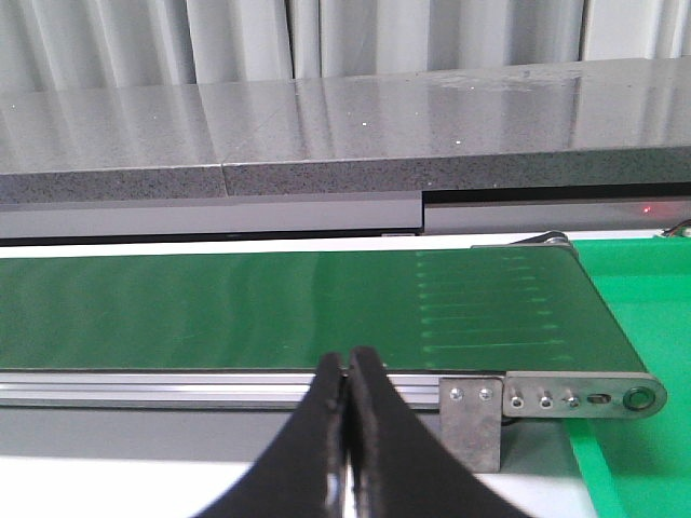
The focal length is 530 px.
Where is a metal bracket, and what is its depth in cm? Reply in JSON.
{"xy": [469, 399], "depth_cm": 29.1}
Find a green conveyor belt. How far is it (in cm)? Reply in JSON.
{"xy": [510, 308], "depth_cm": 34.1}
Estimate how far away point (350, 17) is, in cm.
112.7
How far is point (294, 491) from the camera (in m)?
0.066
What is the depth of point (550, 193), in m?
0.583
